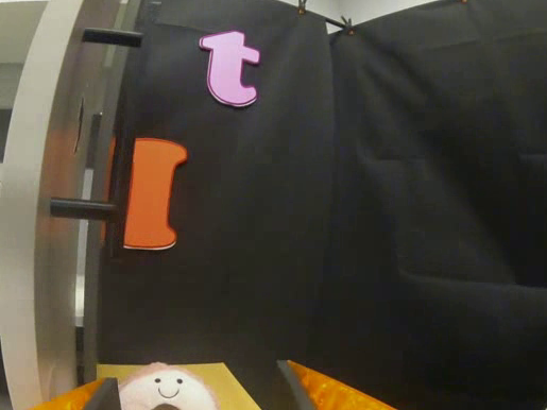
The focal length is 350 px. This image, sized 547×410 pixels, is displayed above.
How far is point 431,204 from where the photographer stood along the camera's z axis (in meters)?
0.89

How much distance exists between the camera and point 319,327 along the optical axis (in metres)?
1.09

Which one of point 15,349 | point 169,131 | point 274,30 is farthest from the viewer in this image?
point 274,30

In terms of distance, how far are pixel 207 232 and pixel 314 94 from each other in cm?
63.5

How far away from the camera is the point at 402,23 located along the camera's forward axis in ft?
3.21

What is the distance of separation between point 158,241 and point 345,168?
0.66m

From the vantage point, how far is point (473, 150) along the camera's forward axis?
2.624 feet

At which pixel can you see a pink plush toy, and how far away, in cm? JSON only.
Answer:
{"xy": [168, 398], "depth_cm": 51.9}

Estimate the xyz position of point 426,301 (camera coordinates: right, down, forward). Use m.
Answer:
(0.441, 0.283, 0.847)

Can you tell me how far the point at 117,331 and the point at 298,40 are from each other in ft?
4.04

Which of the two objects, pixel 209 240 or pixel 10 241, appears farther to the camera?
pixel 209 240

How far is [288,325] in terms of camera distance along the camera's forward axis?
1.04 m

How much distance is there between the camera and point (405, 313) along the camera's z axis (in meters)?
0.89

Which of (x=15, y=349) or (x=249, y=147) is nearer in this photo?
(x=15, y=349)

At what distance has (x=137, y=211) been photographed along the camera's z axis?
80.5 centimetres

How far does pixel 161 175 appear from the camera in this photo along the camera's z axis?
83.8 cm

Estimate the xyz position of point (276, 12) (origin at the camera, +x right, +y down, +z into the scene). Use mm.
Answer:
(63, -812, 1086)

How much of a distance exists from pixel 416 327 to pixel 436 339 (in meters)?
0.07
